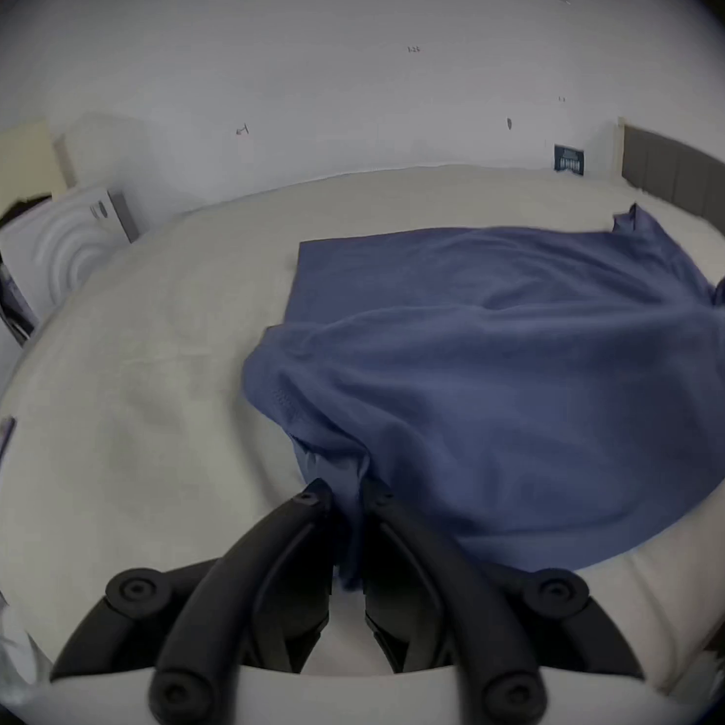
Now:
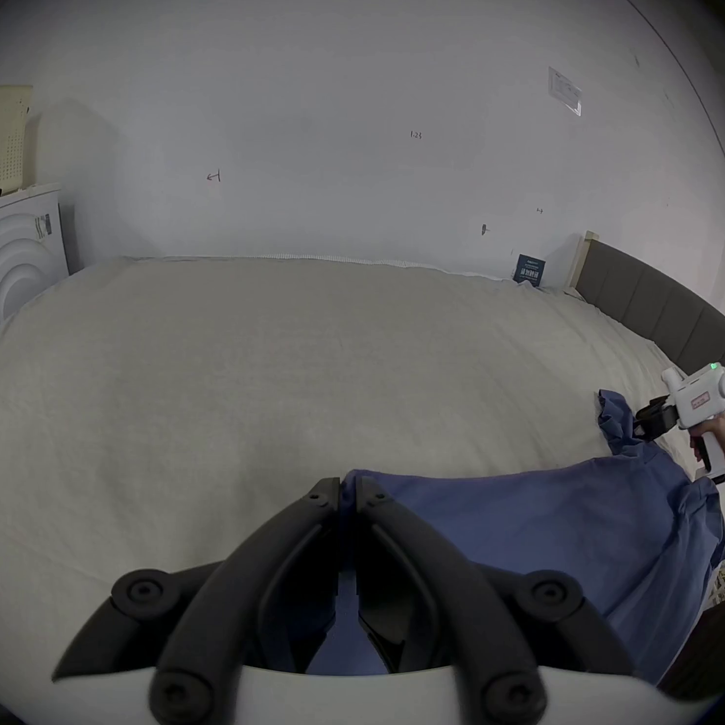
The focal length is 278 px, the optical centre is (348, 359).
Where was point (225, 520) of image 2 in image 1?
[248, 293]
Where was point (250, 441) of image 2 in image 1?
[278, 254]
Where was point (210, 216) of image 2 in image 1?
[246, 159]
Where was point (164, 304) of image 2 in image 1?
[215, 219]
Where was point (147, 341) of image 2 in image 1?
[202, 237]
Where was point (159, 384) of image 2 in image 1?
[211, 250]
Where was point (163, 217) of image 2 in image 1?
[204, 171]
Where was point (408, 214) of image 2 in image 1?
[429, 118]
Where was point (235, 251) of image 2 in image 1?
[275, 183]
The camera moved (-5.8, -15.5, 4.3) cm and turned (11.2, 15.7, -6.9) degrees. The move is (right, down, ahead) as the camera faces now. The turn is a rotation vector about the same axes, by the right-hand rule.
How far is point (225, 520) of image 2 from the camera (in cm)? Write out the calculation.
Same point in image 1: (248, 293)
Lens distortion: too large to triangulate
Depth by eye ≈ 17.9 cm
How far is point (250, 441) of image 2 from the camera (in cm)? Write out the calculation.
Same point in image 1: (278, 254)
Lens distortion: too large to triangulate
Depth by eye ≈ 24.5 cm
